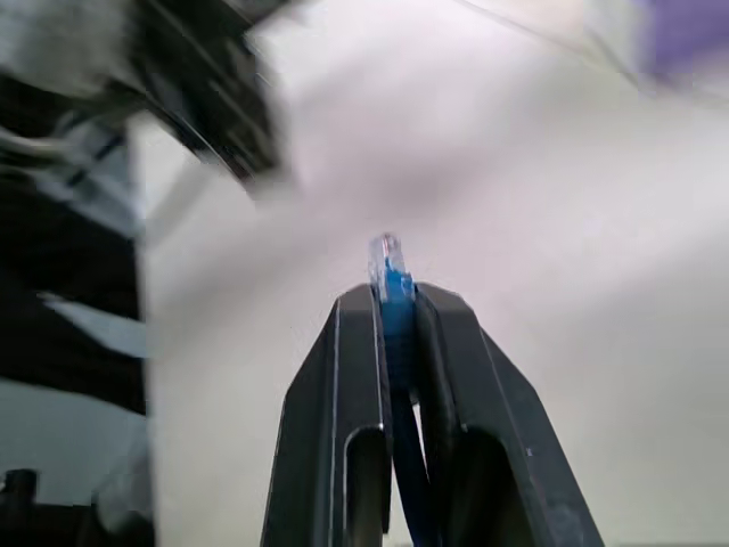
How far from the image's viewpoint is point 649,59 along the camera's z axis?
0.877 feet

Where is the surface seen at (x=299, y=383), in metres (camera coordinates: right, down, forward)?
(-0.009, 0.017, 0.068)

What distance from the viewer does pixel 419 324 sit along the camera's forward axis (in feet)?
0.270

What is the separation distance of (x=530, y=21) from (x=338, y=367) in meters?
0.381

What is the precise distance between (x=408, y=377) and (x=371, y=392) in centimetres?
2.2

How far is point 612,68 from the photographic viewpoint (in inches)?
11.00

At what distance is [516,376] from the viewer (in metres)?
0.066

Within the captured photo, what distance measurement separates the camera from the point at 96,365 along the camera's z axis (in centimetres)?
91.7

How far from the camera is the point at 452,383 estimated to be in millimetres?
64

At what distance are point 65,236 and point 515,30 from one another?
0.892 metres

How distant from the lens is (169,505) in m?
0.265

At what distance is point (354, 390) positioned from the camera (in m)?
0.062

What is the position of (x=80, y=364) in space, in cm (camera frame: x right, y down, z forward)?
(-56.6, 18.5, 90.5)

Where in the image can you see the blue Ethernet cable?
(386, 260)
